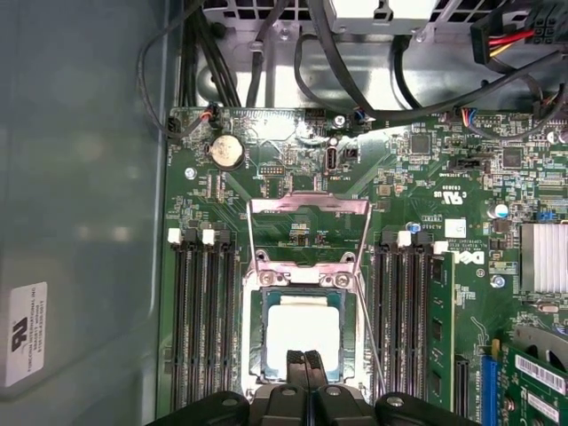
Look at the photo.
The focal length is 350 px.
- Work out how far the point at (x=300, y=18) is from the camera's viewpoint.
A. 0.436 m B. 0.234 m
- B
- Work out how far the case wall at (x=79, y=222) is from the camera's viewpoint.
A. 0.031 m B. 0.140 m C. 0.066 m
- B
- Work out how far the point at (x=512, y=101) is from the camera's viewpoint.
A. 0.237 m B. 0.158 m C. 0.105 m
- A
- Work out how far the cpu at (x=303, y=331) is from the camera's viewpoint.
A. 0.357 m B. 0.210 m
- B
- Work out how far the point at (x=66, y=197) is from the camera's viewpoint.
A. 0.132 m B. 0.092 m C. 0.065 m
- A
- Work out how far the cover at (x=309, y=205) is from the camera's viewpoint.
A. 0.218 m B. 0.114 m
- A
